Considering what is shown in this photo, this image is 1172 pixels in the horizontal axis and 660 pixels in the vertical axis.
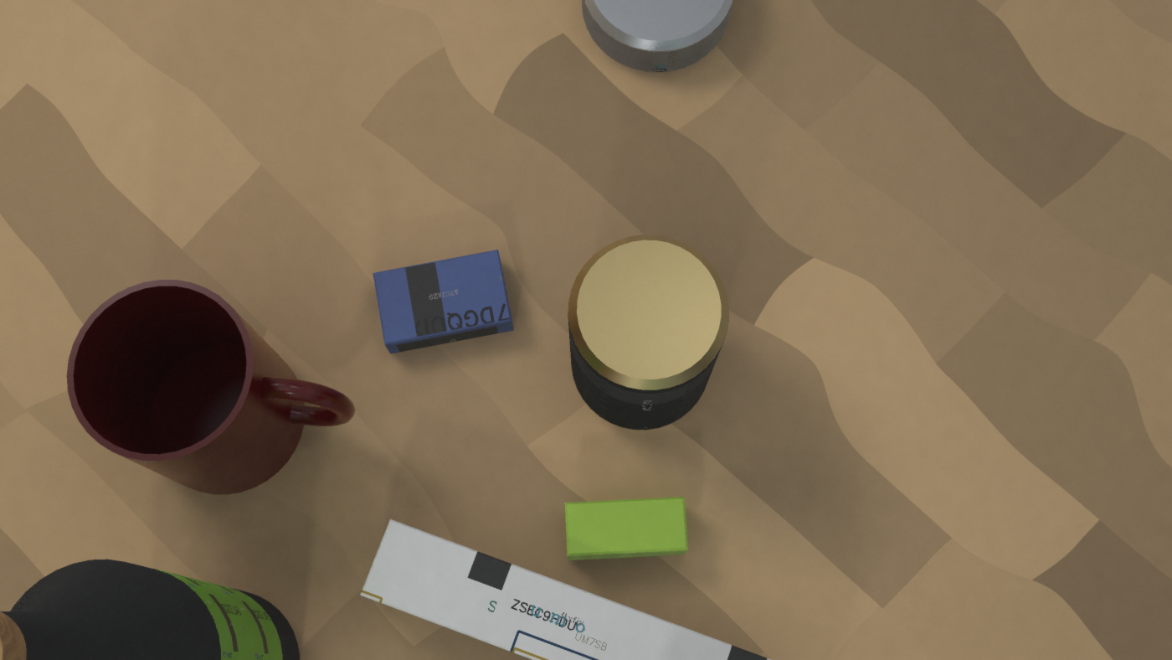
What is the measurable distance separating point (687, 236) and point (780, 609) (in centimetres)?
20.5

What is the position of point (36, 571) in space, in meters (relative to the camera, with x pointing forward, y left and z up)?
(0.693, 0.283, -0.125)

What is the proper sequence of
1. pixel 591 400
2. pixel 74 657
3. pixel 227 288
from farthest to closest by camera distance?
pixel 227 288
pixel 591 400
pixel 74 657

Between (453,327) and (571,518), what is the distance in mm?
118

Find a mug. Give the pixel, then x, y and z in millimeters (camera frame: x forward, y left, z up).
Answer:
[187,384], at (713, 211, -29)

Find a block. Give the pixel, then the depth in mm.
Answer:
(626,528), 669 mm

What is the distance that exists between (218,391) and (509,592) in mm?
195

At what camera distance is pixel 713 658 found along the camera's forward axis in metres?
0.64

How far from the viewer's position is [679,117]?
2.475 ft

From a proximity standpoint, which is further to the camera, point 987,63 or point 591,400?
point 987,63

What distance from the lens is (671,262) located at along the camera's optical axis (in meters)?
0.62

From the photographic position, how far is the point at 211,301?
62.2 cm

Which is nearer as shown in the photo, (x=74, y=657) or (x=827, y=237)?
(x=74, y=657)

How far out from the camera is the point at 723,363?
0.72 m

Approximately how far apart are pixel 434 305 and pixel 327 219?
87 millimetres

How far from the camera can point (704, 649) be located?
63.8 centimetres

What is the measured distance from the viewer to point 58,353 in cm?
72.2

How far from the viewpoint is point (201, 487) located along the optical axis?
2.224ft

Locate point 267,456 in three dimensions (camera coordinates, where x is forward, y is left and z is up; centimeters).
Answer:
(67.2, 15.9, -6.3)
